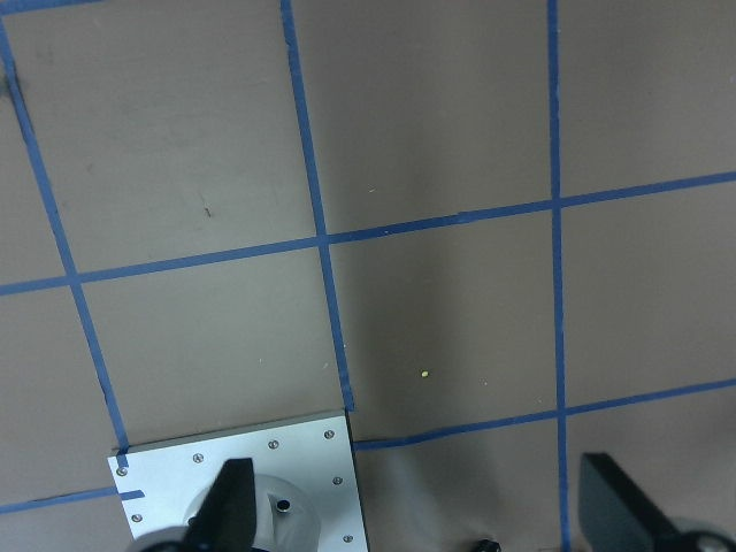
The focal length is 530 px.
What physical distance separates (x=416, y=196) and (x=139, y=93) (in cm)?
26.7

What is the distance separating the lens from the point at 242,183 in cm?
49.8

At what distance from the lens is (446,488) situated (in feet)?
2.043

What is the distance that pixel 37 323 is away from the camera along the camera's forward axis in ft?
1.686

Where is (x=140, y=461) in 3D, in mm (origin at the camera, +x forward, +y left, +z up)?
(558, 246, -199)

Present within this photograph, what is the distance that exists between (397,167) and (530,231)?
0.154 m

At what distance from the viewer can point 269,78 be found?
47.5 cm

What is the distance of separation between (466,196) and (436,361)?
0.180m

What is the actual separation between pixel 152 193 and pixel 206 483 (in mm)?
313

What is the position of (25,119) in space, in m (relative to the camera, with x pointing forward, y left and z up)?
(0.461, 0.304, 0.134)

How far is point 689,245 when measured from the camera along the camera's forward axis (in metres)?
0.569

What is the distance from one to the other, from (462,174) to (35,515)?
0.583 metres

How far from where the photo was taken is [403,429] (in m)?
0.594

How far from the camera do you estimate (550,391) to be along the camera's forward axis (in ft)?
1.974

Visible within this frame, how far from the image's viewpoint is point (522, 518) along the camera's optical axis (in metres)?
0.649

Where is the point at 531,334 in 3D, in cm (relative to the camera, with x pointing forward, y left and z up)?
(57.8, -17.1, -6.7)

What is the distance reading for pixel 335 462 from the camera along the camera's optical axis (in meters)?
0.583

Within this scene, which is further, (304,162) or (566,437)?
(566,437)

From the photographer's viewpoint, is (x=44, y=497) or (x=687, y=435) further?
(x=687, y=435)

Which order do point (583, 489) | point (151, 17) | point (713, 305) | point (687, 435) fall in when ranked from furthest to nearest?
point (687, 435) > point (713, 305) > point (151, 17) > point (583, 489)

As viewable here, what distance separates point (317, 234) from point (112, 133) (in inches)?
8.02

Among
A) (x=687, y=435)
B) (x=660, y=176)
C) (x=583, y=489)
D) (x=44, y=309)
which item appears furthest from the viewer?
(x=687, y=435)

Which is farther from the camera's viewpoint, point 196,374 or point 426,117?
point 196,374
